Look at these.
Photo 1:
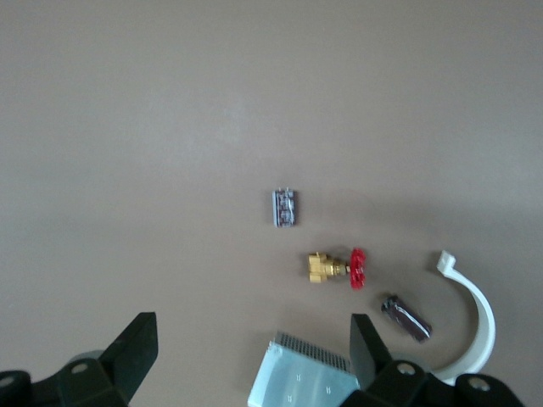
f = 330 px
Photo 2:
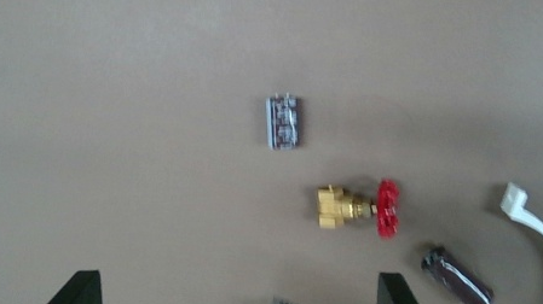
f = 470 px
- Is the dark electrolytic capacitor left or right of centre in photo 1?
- Right.
